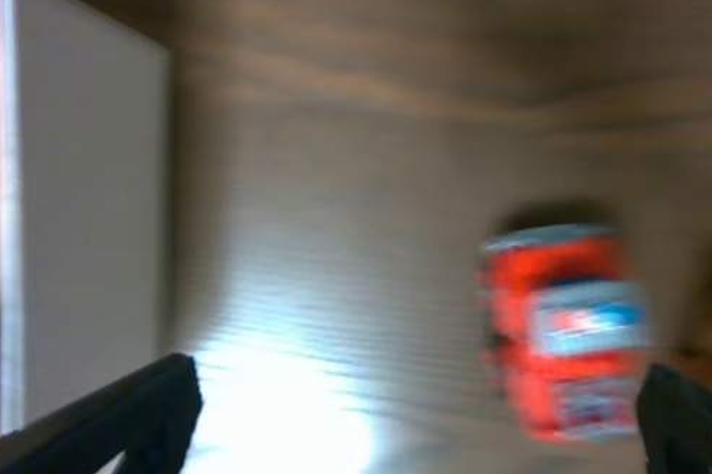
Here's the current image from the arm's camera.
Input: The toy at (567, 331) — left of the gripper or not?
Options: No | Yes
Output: No
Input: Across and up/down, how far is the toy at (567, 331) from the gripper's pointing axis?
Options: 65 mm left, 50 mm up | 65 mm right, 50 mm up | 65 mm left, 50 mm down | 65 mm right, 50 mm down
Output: 65 mm right, 50 mm down
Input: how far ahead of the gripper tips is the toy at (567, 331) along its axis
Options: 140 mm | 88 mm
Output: 88 mm
